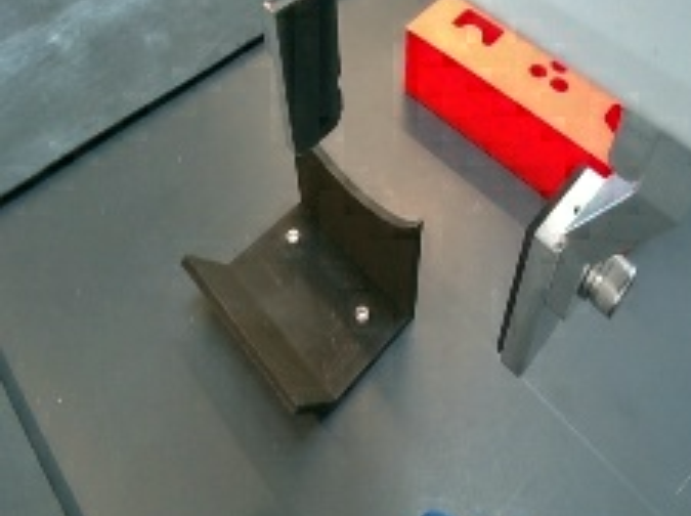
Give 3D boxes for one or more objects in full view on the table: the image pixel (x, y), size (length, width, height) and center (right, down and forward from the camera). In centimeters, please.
- black plastic holder: [327, 290]; [11.9, 10.2, 6.3]; [-3.0, 2.0, 32.3] cm

